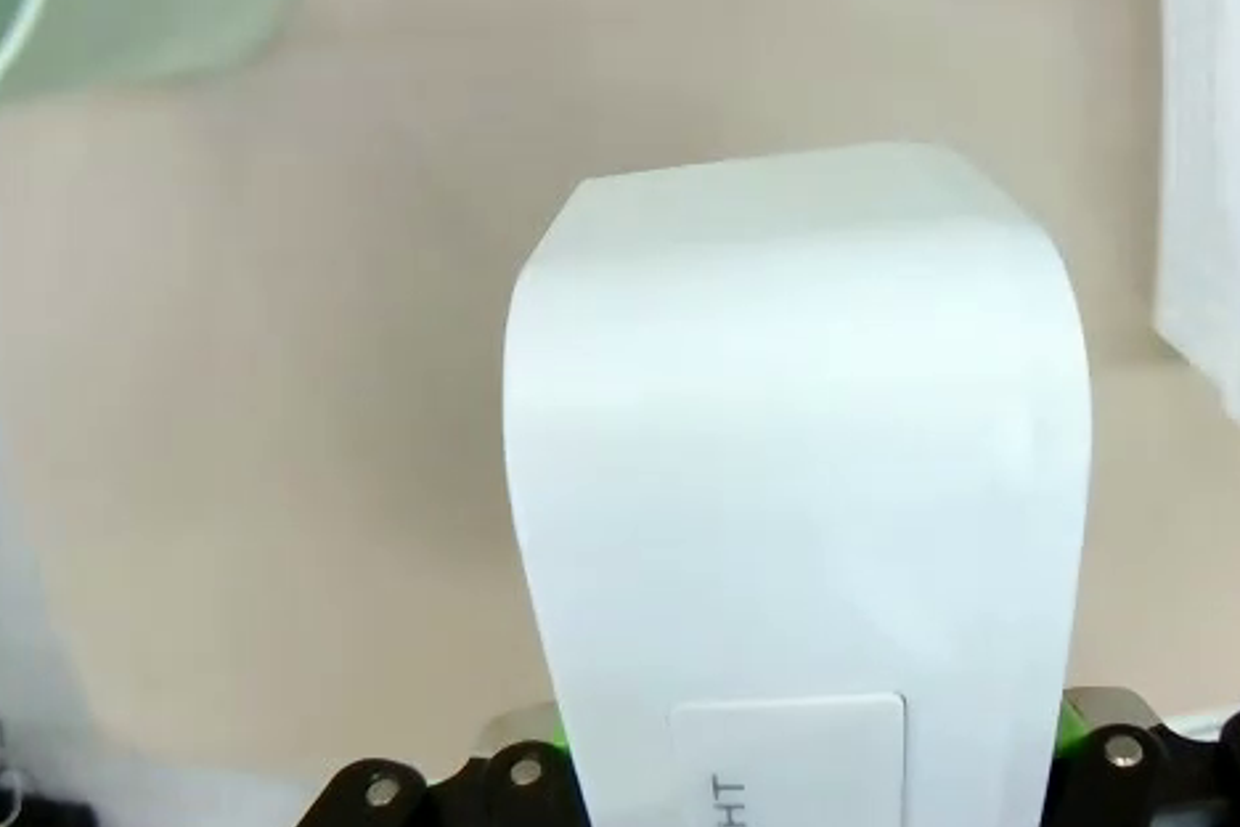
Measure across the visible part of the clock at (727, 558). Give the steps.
True size ≈ 4.9 cm
Edges: (526, 568), (1082, 541)
Size in the image = √((1082 - 526)² + (568 - 541)²) = 557 px
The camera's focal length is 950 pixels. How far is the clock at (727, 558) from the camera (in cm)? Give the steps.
Distance from the camera = focal length × true size / size in the image = 950 × 4.9 / 557 = 8.4 cm
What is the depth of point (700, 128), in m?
0.313
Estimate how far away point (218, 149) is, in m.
0.302
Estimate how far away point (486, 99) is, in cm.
30.5
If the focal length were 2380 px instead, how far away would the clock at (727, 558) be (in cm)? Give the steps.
Distance from the camera = focal length × true size / size in the image = 2380 × 4.9 / 557 = 20.9 cm
